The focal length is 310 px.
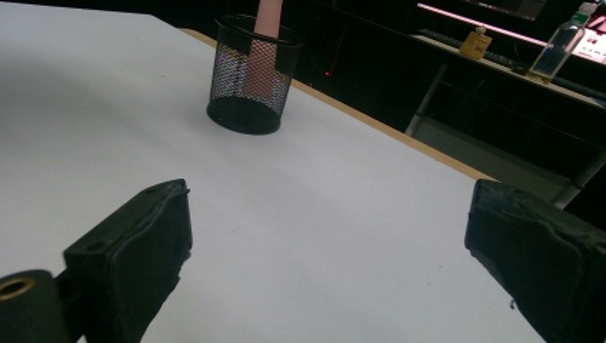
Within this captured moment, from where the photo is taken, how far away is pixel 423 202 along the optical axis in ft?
1.019

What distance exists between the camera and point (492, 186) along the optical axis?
0.079m

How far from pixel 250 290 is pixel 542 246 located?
0.143 meters

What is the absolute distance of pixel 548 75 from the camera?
1.078 metres

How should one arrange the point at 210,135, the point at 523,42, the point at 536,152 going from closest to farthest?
the point at 210,135 < the point at 523,42 < the point at 536,152

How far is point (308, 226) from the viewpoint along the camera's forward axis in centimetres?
23.2

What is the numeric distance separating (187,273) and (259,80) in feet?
0.629

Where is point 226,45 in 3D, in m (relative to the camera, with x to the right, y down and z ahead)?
(-0.070, -0.116, 0.286)

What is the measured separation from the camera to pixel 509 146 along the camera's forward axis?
4.975ft

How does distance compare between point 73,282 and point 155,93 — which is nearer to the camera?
point 73,282

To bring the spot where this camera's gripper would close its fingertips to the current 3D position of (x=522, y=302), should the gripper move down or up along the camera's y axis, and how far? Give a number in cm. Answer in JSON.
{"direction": "down", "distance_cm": 2.3}

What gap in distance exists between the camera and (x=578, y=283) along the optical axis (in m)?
0.058

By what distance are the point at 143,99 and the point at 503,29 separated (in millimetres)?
1568

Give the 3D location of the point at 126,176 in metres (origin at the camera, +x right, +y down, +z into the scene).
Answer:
(-0.125, 0.004, 0.219)

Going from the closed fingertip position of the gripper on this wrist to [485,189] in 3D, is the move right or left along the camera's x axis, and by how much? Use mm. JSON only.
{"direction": "right", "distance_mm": 39}

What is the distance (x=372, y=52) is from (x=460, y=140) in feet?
2.181

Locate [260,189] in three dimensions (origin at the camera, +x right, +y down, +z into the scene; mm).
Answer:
(-34, 15, 253)

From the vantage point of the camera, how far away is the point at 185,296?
0.522 ft

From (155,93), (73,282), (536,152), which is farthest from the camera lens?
(536,152)

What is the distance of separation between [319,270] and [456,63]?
1059 mm

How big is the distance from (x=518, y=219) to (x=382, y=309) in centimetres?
13.8

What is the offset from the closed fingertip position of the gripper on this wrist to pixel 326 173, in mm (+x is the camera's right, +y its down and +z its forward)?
(15, -4, 191)

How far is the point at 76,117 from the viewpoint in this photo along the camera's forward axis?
10.20 inches

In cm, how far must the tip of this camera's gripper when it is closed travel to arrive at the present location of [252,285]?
9.4

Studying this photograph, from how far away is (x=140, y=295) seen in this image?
0.063 m

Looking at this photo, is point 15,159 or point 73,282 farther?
point 15,159

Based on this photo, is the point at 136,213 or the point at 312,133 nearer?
the point at 136,213
